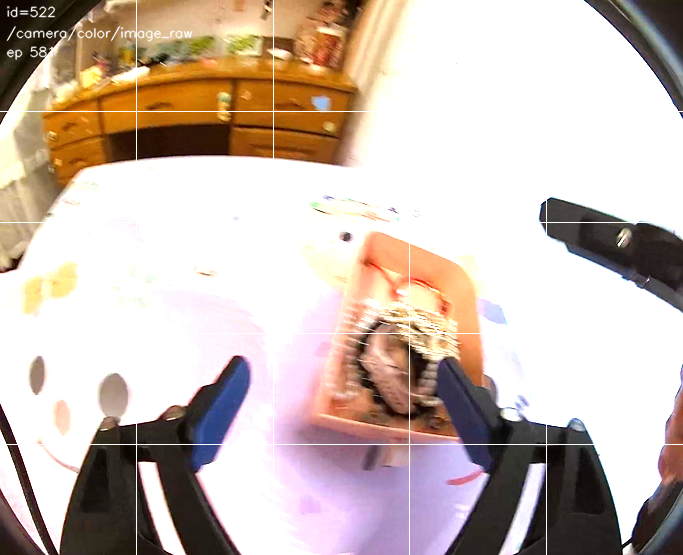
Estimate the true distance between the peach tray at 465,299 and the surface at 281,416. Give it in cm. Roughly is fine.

21 cm.

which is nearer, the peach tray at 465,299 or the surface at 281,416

The surface at 281,416.

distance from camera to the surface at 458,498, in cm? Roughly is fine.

16 cm.

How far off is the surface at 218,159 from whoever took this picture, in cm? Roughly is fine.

33 cm.

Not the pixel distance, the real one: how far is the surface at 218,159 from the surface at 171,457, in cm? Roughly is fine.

40 cm.

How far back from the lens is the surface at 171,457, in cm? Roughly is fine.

5 cm.

